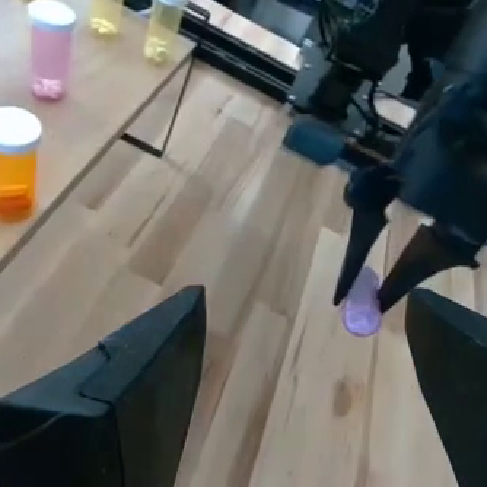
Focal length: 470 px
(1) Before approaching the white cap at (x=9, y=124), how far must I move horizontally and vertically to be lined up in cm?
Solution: Left 14 cm; up 3 cm.
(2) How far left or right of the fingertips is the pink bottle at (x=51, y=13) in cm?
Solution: Left 15 cm.
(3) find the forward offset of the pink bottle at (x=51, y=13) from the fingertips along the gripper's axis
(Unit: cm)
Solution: 22 cm.
